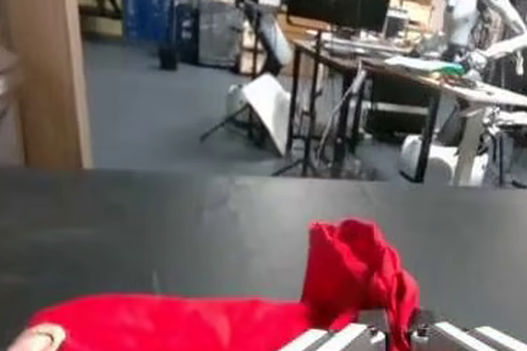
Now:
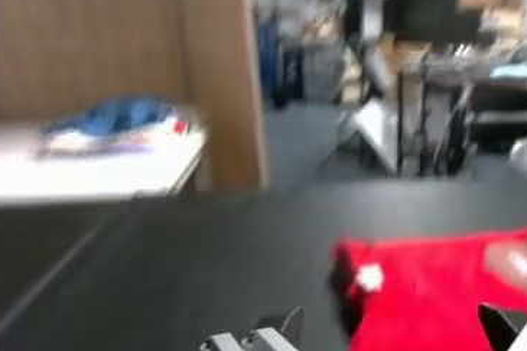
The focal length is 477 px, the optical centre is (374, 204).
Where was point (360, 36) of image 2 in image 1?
[256, 1]
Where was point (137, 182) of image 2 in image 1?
out of view
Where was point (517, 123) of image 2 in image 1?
[413, 114]
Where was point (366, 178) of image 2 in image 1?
[246, 158]
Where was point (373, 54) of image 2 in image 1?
[270, 22]
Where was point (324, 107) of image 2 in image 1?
[220, 73]
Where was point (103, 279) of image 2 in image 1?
out of view
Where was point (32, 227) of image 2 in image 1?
out of view
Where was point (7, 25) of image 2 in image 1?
out of view
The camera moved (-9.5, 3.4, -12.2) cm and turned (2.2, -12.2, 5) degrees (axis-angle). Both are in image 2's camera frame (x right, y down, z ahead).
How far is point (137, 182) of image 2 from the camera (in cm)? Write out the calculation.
Match in image 1: out of view, so can't triangulate
Depth by eye: about 75.9 cm
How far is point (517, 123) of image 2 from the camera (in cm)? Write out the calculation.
Match in image 1: (413, 114)
Lens distortion: small
With the camera's turn undone = (413, 114) rotated by (-2.2, 12.2, -5) degrees = (510, 122)
Shift in x = 510 - 517 = -7 px, too small to triangulate
Depth by eye: about 405.5 cm
